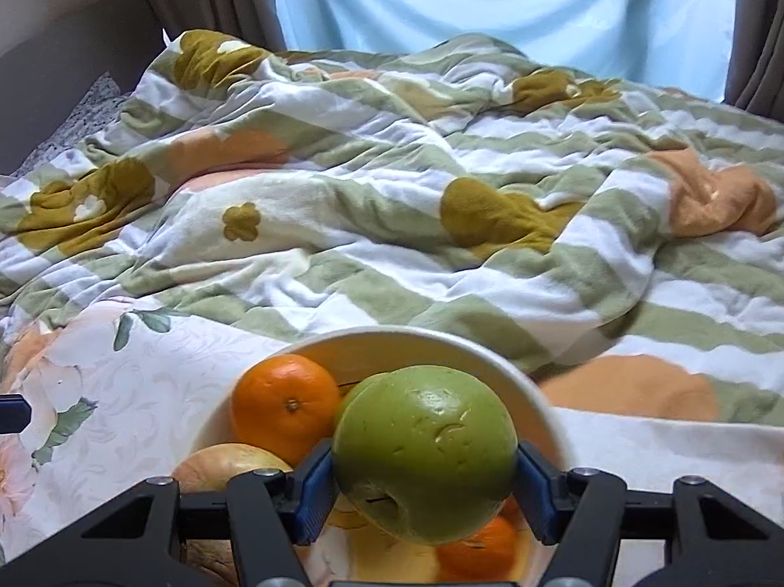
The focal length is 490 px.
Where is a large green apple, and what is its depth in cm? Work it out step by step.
Position in the image: (424, 443)
Endpoints: (332, 441), (515, 466)
Size in the image = √((515 − 332)² + (466 − 441)²) = 185 px
Actual size ≈ 4.8 cm
Distance = focal length × actual size ÷ size in the image = 490 × 4.8 ÷ 185 = 12.7 cm
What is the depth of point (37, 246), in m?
0.718
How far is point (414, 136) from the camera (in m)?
0.742
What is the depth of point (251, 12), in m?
1.134
